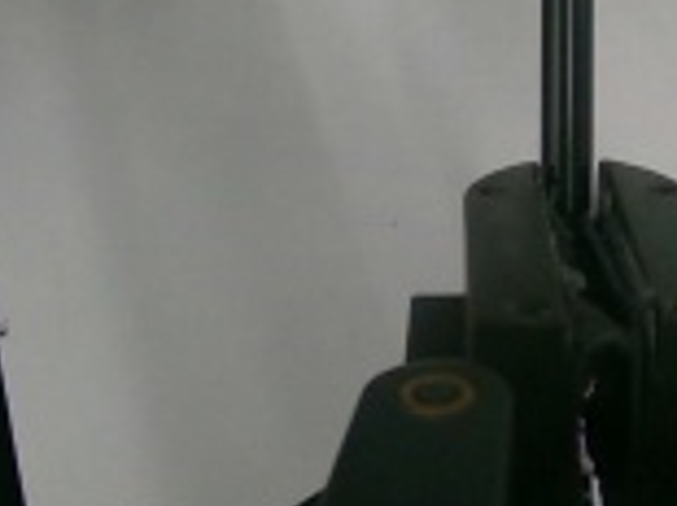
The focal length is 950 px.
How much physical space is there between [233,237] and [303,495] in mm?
56

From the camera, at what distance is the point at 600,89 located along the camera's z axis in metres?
0.190

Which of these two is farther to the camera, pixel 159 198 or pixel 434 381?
pixel 159 198

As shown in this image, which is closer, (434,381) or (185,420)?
(434,381)

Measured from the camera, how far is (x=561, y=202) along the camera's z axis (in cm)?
10.8

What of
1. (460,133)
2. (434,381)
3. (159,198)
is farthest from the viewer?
(159,198)

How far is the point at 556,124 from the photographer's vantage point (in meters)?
0.108

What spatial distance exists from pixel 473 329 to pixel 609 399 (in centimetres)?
1.6

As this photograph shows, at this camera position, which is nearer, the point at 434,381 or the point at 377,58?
the point at 434,381

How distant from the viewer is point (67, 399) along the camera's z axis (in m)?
0.218

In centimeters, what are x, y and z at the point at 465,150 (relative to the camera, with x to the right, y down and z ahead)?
(2.7, -2.2, 19.8)

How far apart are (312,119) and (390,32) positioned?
2.6 cm

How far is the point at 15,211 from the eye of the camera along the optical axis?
231mm

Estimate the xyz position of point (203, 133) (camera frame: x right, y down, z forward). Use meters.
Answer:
(-0.029, -0.027, 0.219)

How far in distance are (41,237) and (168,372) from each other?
1.79 inches

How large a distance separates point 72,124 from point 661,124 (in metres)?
0.134

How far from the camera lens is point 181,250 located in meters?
0.215

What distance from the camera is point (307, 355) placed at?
202 millimetres

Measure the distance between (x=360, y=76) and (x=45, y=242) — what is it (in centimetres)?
8.1

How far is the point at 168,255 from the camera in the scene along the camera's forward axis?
21.6cm

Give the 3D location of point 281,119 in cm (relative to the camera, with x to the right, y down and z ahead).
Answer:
(-1.2, -3.0, 21.3)

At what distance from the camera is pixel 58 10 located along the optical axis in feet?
0.778

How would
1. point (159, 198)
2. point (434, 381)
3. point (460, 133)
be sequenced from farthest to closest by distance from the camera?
point (159, 198)
point (460, 133)
point (434, 381)
